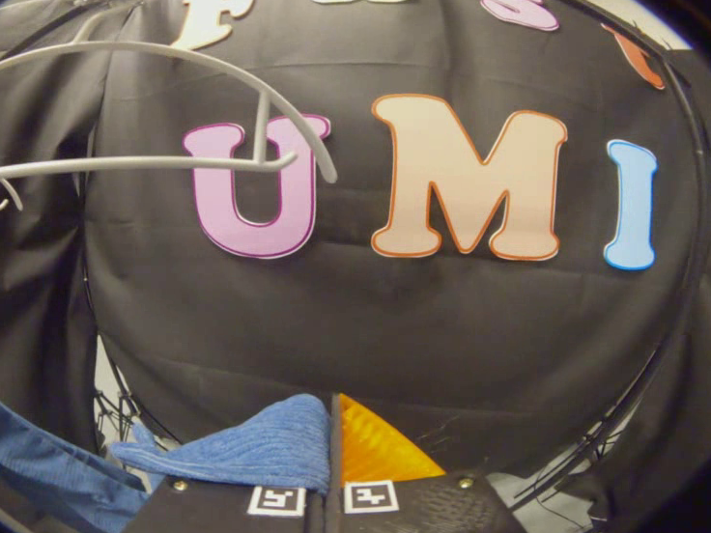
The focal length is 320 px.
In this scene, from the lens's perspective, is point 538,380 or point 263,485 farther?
point 538,380

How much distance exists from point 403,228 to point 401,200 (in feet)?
0.17

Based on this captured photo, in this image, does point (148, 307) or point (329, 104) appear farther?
point (148, 307)

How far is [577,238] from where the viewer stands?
0.47 meters

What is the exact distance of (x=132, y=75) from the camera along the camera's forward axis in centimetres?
47.3

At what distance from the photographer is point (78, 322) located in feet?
1.80

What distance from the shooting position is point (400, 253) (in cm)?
51.2

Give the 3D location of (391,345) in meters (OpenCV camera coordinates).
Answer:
(0.070, 0.166, 0.557)

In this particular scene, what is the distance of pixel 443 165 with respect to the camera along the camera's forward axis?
0.46 meters

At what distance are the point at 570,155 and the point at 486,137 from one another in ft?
0.59

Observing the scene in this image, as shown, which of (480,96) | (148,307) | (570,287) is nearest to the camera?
(480,96)

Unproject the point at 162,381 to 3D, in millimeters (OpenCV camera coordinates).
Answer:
(-507, 352, 652)

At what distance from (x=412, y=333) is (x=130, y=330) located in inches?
26.57

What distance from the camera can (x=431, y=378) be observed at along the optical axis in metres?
0.56

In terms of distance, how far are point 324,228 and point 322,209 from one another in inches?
1.50

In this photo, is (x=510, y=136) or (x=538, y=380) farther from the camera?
(x=538, y=380)

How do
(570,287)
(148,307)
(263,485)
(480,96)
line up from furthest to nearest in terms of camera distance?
(148,307), (570,287), (480,96), (263,485)

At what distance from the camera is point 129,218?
55.8 cm

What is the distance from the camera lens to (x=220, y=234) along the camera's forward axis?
21.80 inches

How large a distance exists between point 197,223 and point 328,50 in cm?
46.5

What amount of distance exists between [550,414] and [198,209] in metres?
0.95

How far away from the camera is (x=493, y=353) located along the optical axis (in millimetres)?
536

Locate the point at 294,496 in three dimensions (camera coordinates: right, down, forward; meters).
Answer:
(-0.015, 0.072, 0.061)
